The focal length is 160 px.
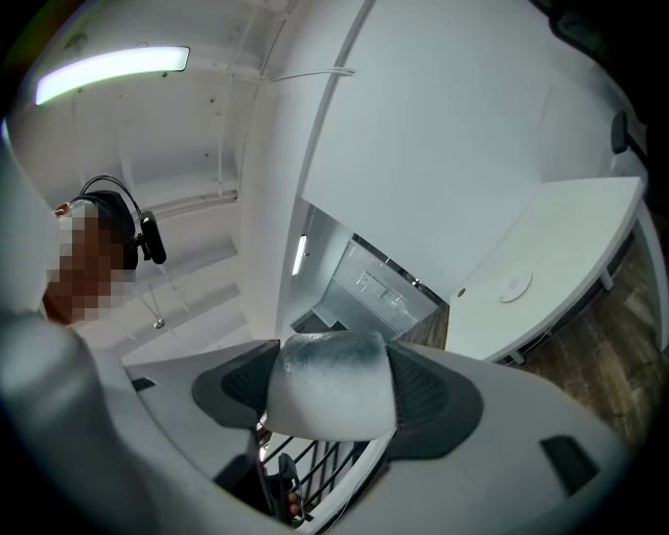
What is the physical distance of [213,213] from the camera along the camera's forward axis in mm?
2082

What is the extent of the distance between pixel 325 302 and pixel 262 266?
3.372 m

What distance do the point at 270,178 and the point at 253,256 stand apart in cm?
137.0

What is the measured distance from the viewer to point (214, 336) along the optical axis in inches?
159.56

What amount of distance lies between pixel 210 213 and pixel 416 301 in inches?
169.38

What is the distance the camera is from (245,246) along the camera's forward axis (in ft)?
8.257

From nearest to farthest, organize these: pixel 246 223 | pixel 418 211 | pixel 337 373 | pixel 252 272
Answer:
pixel 337 373 < pixel 418 211 < pixel 246 223 < pixel 252 272

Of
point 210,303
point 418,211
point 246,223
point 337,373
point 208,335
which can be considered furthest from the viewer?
point 208,335

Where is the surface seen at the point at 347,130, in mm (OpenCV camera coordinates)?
(114, -922, 882)

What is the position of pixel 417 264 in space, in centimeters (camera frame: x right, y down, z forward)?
(56.2, -0.2, 94.9)

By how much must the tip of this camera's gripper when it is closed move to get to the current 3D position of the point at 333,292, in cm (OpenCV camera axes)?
(10.5, 78.5, 477.3)

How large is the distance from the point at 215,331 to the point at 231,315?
30.18 inches

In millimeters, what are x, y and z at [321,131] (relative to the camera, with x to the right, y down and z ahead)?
(-71, -1025, 994)

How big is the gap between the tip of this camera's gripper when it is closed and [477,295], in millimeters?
830

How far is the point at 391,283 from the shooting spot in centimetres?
352.5

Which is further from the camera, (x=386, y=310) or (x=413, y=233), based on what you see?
(x=386, y=310)

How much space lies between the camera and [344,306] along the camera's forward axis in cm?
484.4

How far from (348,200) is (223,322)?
16.284 ft

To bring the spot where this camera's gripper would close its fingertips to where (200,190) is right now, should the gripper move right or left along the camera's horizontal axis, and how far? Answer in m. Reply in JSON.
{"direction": "left", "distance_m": 1.687}

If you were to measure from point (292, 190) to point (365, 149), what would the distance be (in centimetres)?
74.5

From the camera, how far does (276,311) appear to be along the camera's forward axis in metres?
2.710

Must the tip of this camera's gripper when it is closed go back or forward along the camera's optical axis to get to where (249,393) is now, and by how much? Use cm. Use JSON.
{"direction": "back", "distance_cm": 4.8}

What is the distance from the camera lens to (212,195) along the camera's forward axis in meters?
1.784

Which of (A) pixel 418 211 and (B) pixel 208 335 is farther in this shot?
(B) pixel 208 335

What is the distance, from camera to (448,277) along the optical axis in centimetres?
84.0

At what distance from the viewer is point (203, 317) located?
3.265 m

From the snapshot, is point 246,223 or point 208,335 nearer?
point 246,223
